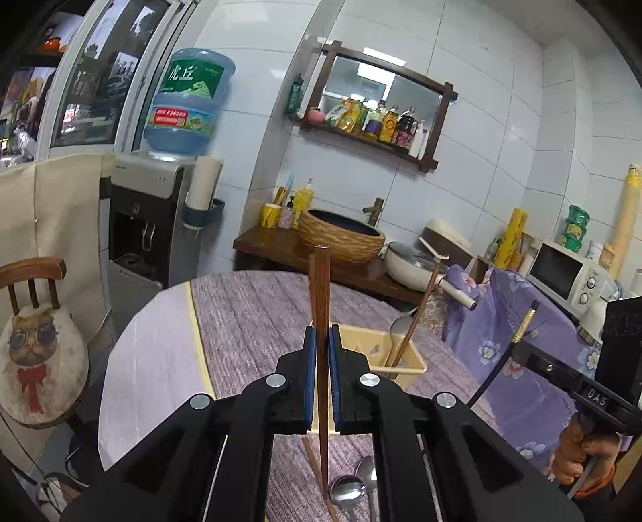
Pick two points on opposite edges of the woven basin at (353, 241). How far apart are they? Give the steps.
True span ≈ 33.5 cm
Opposite edges: (299, 223), (378, 252)
Apparent span = √((378 − 299)² + (252 − 223)²) = 84 px
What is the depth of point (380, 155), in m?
1.15
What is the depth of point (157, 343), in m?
0.33
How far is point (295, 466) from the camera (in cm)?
23.3
